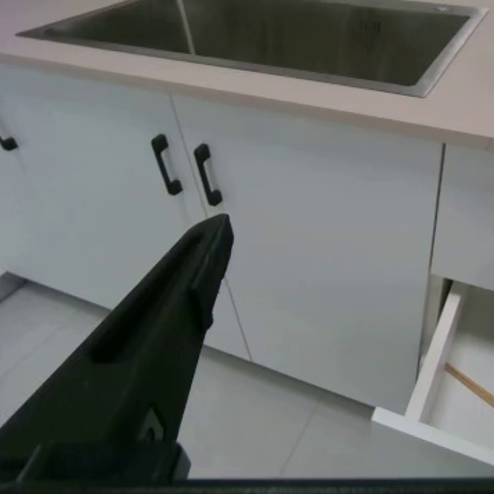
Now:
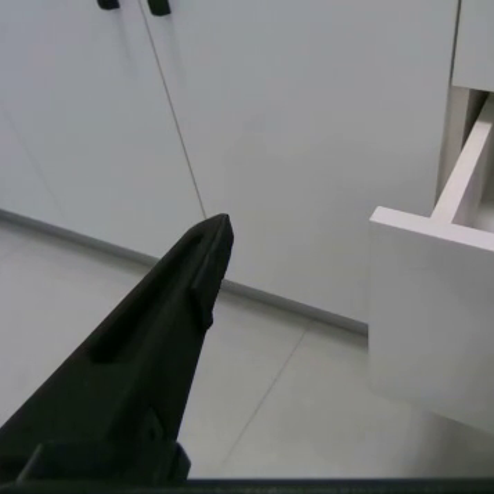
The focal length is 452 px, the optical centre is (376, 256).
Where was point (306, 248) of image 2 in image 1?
[320, 351]
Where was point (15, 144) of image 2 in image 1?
[81, 254]
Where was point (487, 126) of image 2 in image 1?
[458, 297]
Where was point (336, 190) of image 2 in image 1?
[345, 319]
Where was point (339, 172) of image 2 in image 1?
[348, 309]
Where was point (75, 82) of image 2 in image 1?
[139, 226]
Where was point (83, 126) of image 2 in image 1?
[142, 252]
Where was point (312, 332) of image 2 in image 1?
[323, 403]
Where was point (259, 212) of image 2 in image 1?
[283, 324]
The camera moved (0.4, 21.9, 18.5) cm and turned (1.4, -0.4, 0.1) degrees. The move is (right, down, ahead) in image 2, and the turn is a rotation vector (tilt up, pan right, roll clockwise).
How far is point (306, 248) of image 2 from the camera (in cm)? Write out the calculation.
In image 1: (320, 351)
Lens distortion: small
Corrected for the turn = (320, 351) rotated by (-1.4, 0.4, -0.1) degrees = (323, 363)
Disparity in y = 363 − 248 = 115 px
Pixels from centre = 363 − 256 = 107 px
Depth = (focal length × move down − pixels from centre × move ahead) ÷ disparity = (452 × 21.9 − 107 × 18.5) ÷ 115 = (9898.8 − 1979.5) ÷ 115 = 7919.3 ÷ 115 = 68.9 cm
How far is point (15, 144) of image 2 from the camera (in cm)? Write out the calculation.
In image 1: (81, 254)
Lens distortion: small
Corrected for the turn = (81, 254) rotated by (-1.4, 0.4, -0.1) degrees = (85, 266)
Disparity in y = 266 − 144 = 122 px
Pixels from centre = 266 − 256 = 10 px
Depth = (focal length × move down − pixels from centre × move ahead) ÷ disparity = (452 × 21.9 − 10 × 18.5) ÷ 122 = (9898.8 − 185) ÷ 122 = 9713.8 ÷ 122 = 79.6 cm
